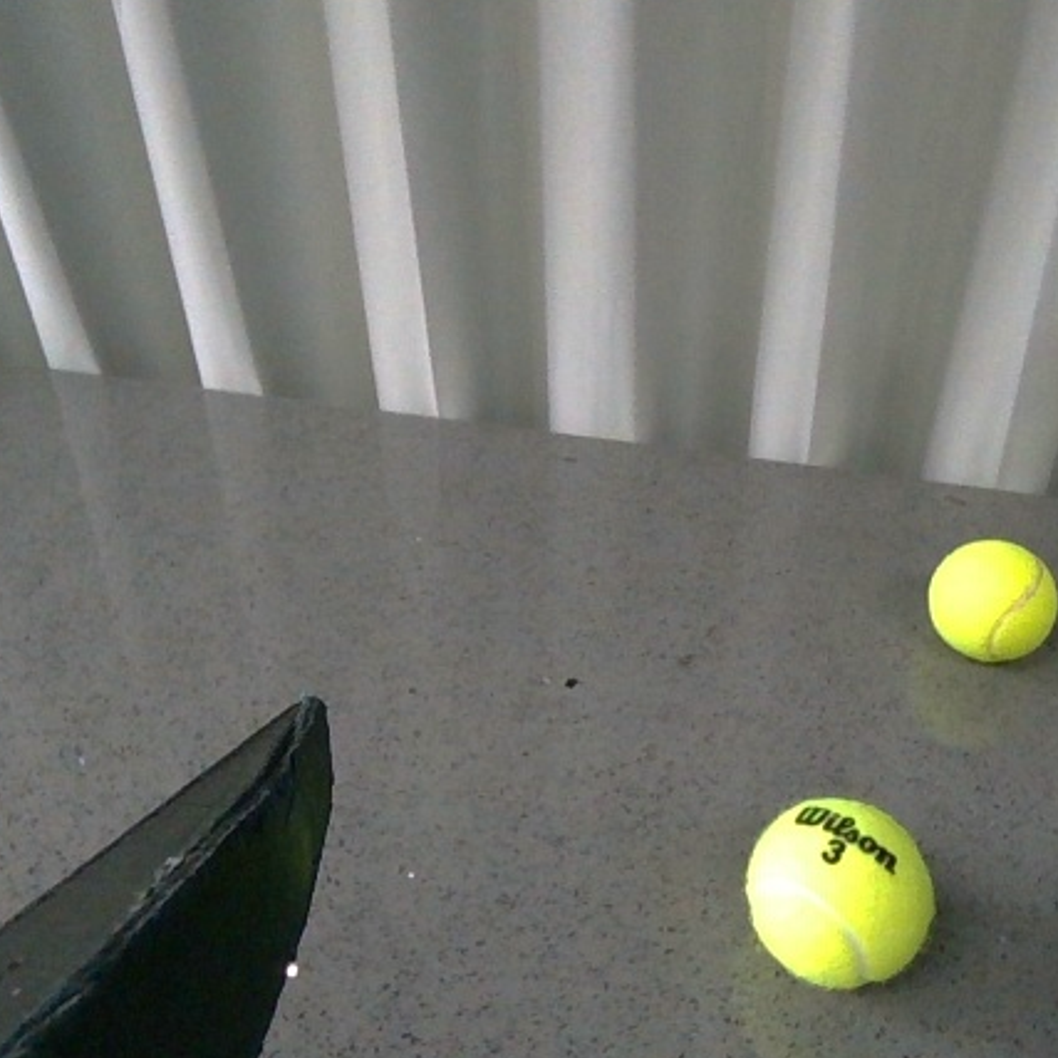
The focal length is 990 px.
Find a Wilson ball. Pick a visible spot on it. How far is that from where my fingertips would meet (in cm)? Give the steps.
Where the fingertips would meet: pixel (722, 741), depth ≈ 10.2 cm
Wilson ball: pixel (838, 875), depth ≈ 35.4 cm
Ahead = object depth − fingertip depth = 35.4 − 10.2 = 25.2 cm
Right of the fingertips ≈ 6.4 cm
Down from the fingertips ≈ 10.2 cm
Total distance = √(ahead² + right² + down²) = √(25.2² + 6.4² + 10.2²) = 27.9 cm
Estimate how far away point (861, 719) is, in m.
0.503
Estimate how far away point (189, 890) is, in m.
0.072
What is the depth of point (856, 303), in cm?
67.2
